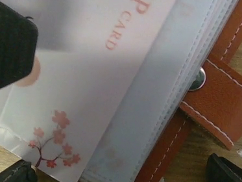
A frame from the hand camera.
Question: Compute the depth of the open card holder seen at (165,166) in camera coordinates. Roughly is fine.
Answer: 9 centimetres

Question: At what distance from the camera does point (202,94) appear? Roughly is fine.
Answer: 8 centimetres

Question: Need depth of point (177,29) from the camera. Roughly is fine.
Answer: 8 centimetres

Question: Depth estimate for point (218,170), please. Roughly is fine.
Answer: 9 centimetres

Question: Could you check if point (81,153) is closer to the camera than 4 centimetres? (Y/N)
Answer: N

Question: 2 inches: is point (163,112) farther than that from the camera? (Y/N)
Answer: Y

